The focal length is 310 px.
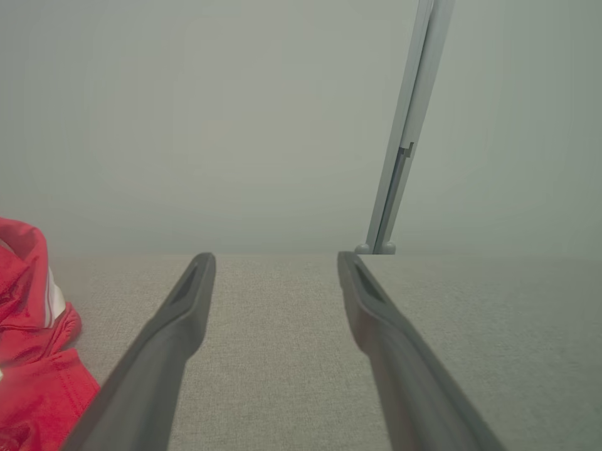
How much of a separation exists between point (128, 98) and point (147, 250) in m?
0.327

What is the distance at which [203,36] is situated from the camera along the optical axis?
55.2 cm

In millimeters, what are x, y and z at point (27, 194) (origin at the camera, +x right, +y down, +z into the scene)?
(-564, -65, 590)

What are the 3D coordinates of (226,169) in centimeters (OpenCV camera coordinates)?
(-16.1, -12.0, 65.8)

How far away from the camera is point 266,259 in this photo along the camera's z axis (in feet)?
1.493

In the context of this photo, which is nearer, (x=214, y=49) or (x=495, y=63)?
(x=214, y=49)

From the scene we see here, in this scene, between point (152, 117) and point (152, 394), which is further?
point (152, 117)

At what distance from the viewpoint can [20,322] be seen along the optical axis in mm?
229

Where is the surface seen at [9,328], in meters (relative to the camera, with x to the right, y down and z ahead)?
(-0.237, 0.084, 0.226)

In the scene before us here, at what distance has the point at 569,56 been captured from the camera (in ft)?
2.273

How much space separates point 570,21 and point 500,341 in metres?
0.736

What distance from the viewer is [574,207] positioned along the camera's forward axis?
874 mm

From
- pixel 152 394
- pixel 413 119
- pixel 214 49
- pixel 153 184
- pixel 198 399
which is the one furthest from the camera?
pixel 413 119

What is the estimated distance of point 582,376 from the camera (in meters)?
0.297

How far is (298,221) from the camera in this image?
74.4 centimetres

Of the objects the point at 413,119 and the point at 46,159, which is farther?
the point at 413,119

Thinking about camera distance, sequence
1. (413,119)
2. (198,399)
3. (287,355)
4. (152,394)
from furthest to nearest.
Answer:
(413,119)
(287,355)
(198,399)
(152,394)

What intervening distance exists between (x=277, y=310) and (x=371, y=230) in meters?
0.509

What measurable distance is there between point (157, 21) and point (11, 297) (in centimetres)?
50.8

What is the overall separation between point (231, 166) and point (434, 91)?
462mm

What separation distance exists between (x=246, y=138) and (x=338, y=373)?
506mm

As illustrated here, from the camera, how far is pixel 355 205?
2.490 feet

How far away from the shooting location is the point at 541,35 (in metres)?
0.665
